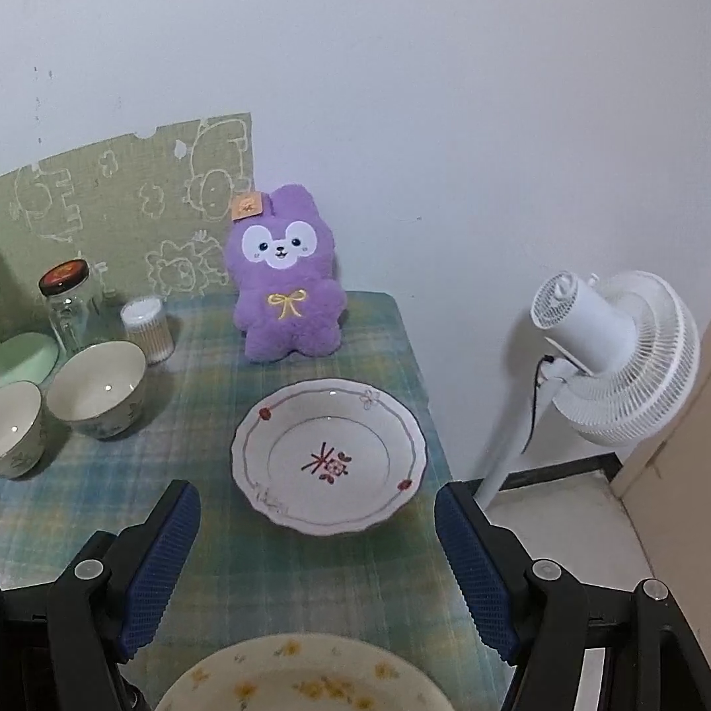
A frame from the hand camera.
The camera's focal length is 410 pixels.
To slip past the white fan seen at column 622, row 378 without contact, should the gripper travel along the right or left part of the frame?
left

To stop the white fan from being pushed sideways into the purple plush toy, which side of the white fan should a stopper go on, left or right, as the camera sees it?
left

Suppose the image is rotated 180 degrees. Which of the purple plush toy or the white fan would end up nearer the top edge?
the white fan

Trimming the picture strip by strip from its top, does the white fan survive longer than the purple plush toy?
yes

